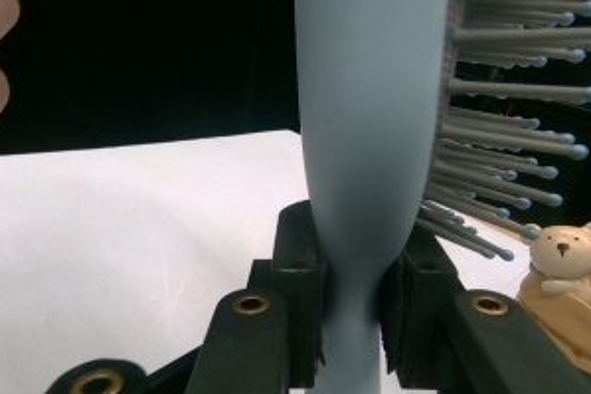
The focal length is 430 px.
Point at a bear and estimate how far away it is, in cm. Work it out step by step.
Location: (566, 254)
Edges: (554, 294), (568, 226)
Apparent size = sqrt((568 - 554)^2 + (294 - 226)^2) = 69 px
Actual size: about 3.1 cm
Depth = focal length * actual size / apparent size = 430 * 3.1 / 69 = 19.3 cm
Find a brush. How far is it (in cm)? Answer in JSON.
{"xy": [412, 161], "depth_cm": 7.2}
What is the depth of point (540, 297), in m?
0.199
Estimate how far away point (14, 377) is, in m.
0.191
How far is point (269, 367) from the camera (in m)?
0.057
